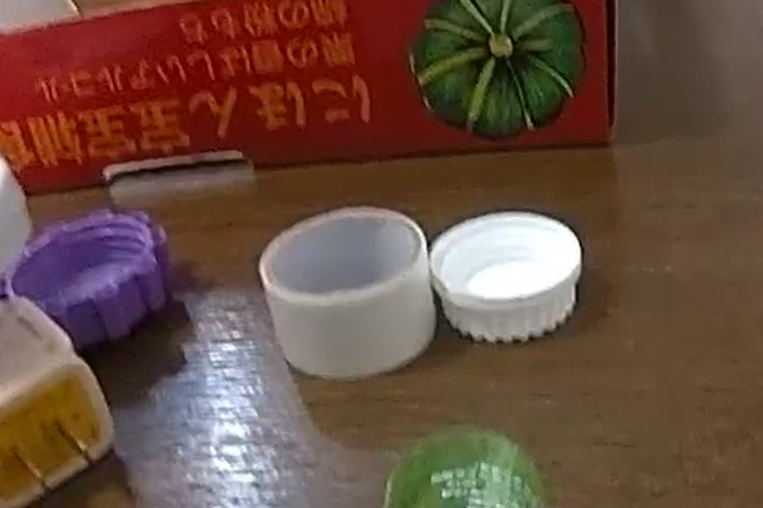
Q: I'd like to know which is nearer the camera: the red carton or the white lid @ column 503, row 272.
A: the white lid
Q: Hey, how wide's the white lid @ column 503, row 272? Answer in inches.
A: around 1.5 inches
